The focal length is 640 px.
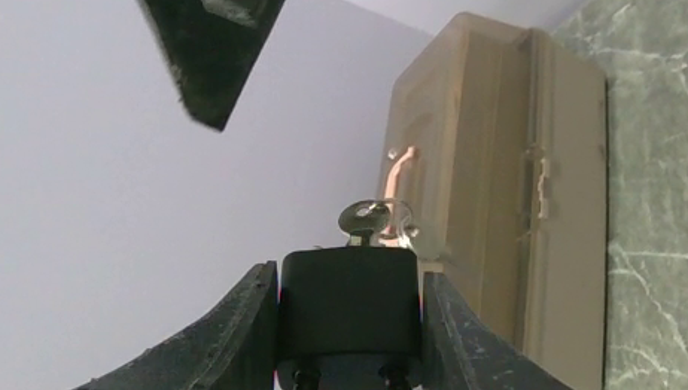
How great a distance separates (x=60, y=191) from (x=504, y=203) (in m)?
0.509

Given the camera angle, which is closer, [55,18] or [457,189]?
[457,189]

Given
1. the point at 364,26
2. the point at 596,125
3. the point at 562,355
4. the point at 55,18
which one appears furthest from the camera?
the point at 364,26

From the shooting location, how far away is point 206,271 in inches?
31.40

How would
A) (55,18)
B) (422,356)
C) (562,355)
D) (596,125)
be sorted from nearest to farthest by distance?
(422,356) < (562,355) < (596,125) < (55,18)

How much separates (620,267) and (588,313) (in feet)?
0.207

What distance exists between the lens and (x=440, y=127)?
2.285 ft

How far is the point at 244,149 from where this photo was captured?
869 millimetres

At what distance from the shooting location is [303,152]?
89.8 cm

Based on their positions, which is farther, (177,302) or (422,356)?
(177,302)

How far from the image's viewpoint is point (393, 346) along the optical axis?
0.139 metres

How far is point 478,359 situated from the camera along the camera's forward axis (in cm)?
8.9

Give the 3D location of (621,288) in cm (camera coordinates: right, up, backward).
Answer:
(29.0, -9.7, -65.1)

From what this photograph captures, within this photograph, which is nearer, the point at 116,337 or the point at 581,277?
the point at 581,277

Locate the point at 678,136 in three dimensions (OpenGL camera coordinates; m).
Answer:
(0.341, 0.060, -0.634)

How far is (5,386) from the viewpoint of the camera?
0.683m

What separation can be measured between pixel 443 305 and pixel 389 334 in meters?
0.029

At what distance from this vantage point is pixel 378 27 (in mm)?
1019

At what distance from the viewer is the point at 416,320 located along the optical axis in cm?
14.3

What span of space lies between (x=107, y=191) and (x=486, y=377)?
0.767 m

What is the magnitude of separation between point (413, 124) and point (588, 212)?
227mm

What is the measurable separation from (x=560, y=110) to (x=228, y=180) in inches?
16.61

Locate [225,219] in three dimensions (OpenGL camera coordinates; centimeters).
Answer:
(-14.9, -3.2, -82.7)
